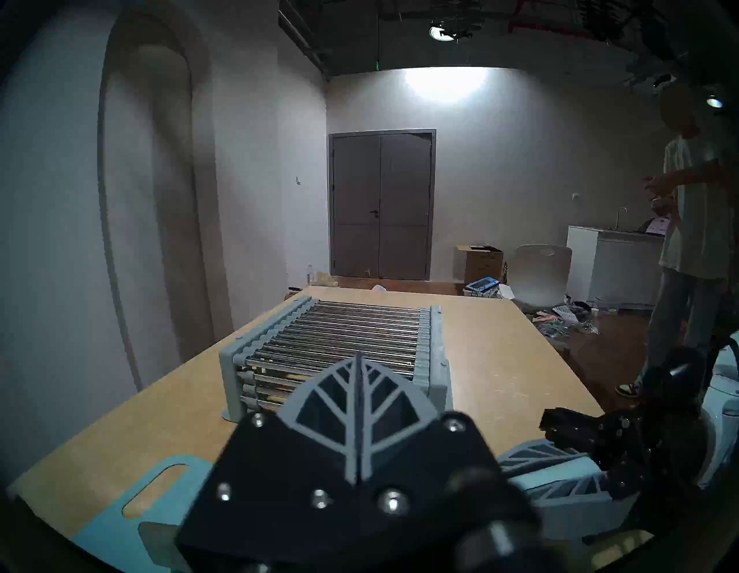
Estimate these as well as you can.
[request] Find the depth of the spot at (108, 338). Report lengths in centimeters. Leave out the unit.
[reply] 105.4
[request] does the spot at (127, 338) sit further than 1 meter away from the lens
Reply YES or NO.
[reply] YES
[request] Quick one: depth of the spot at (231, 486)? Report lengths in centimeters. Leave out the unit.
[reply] 5.8
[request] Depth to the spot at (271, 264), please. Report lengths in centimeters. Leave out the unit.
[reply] 237.7
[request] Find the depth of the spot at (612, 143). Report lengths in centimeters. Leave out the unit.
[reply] 314.6
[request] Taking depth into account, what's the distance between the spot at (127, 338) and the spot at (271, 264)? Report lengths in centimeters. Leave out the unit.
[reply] 123.7
